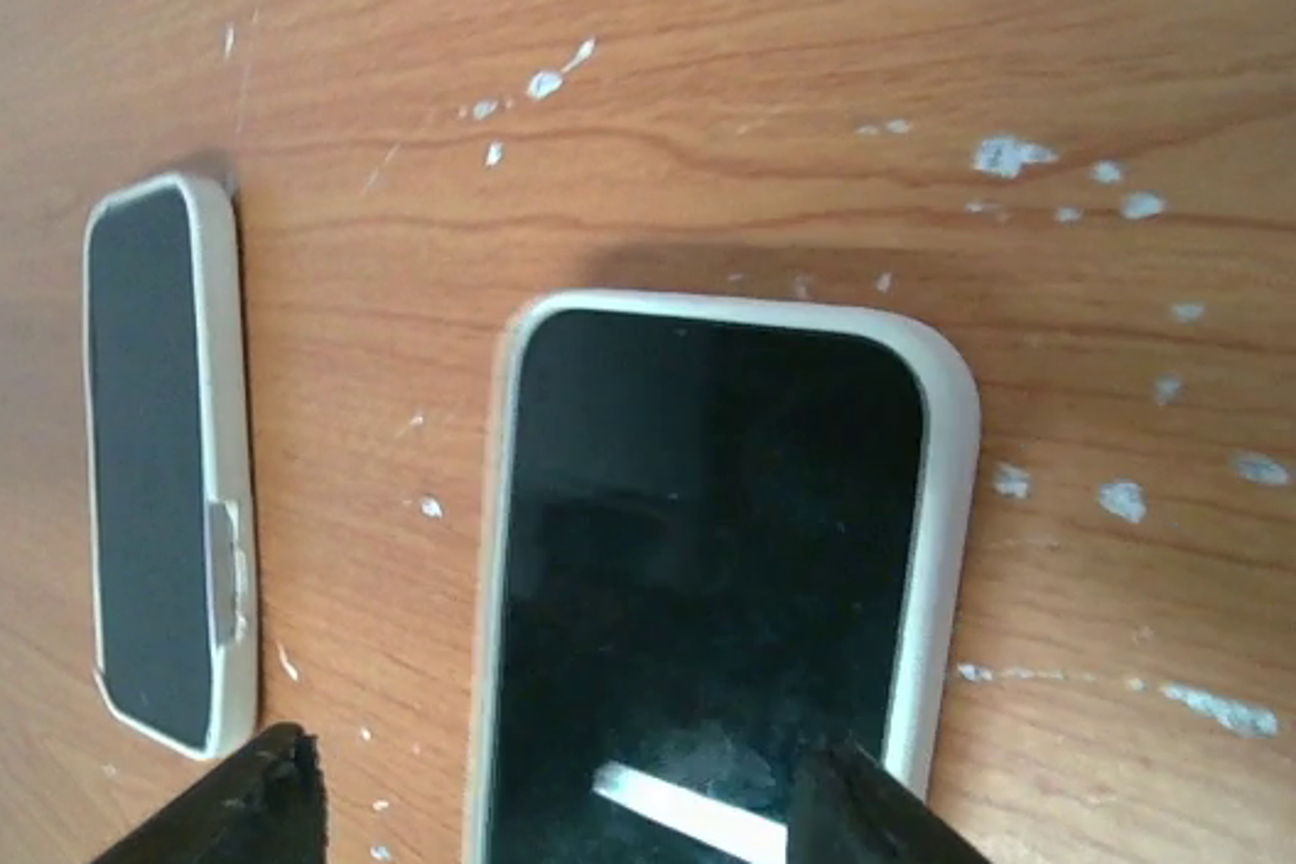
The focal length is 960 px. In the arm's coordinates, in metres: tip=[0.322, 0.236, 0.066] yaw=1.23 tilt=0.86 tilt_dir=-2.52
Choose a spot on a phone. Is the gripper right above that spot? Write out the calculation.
Phone: pixel (732, 479)
Going straight down, the gripper lands at: (798, 672)
Offset right in the picture ≈ -0.009 m
Offset up in the picture ≈ 0.025 m
Picture right, in the arm's axes = (cos(yaw), sin(yaw)) = (cos(1.23), sin(1.23)) = (0.334, 0.942)
Picture up, in the arm's axes = (-sin(yaw), cos(yaw)) = (-0.942, 0.334)
Move = offset right × picture right + offset up × picture up = -0.009 × (0.334, 0.942) + 0.025 × (-0.942, 0.334) = (-0.027, 0.000) m
Goal = tip + move = (0.322, 0.236) + (-0.027, 0.000) = (0.295, 0.236) m
Length of the move = √((-0.027)² + 0.000²) = 0.027 m
Lined up (within 0.02 m)? 0.027 ≥ 0.02, so no
